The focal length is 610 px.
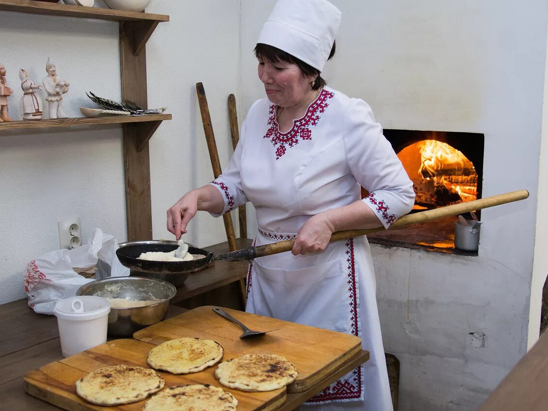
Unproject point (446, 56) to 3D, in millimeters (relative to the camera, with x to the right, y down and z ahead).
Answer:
(767, -665, 2721)

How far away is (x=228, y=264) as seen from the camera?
9.29 feet

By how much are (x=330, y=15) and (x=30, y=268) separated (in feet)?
4.41

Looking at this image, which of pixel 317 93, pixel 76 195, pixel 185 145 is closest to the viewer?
pixel 317 93

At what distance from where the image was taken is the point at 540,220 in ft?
8.82

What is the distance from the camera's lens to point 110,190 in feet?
8.72

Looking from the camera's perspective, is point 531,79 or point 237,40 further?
point 237,40

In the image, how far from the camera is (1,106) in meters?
2.02

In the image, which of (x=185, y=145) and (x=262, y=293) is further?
(x=185, y=145)

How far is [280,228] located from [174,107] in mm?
1151

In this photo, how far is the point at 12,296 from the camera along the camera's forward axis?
231cm

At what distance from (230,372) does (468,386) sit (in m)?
1.75

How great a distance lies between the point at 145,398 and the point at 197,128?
1.90 meters

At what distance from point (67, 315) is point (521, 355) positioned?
1.98 metres

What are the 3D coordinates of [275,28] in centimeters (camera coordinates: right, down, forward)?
(0, -55, 187)

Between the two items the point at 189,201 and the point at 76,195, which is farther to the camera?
the point at 76,195

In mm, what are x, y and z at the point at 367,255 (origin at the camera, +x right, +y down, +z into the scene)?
(317, 167, 2079)

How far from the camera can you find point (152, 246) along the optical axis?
2.35 metres

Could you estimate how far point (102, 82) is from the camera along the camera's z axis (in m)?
2.54

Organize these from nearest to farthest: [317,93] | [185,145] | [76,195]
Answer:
[317,93] → [76,195] → [185,145]

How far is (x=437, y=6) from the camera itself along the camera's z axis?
271 centimetres

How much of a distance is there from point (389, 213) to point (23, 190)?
1372 mm

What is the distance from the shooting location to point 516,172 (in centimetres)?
263
